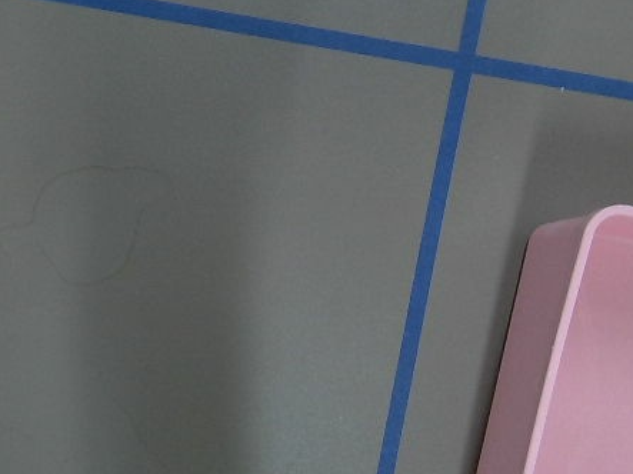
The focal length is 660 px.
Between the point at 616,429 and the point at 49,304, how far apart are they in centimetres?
34.0

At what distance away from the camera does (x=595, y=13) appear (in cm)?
37.6

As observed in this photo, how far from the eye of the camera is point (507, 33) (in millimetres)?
377

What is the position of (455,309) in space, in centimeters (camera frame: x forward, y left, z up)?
(38.2, -8.0, -4.2)

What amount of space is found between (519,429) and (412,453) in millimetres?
96

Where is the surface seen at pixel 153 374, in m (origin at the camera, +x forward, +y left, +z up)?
(0.387, 0.097, -0.082)

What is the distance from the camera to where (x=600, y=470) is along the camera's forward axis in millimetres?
382

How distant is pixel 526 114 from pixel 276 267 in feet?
0.545

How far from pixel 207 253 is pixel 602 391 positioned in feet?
0.795

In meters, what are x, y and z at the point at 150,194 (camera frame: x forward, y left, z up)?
(0.383, 0.096, 0.024)

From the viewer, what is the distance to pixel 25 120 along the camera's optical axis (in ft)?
1.254

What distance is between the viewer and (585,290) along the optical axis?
1.240 ft

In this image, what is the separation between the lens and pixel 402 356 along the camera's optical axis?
1.258 ft

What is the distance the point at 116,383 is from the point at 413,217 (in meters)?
0.200

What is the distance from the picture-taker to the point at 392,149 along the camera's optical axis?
1.245 feet

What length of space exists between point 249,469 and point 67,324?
0.137 metres

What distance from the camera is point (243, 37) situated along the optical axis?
0.379 metres

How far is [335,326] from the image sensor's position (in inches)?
15.10
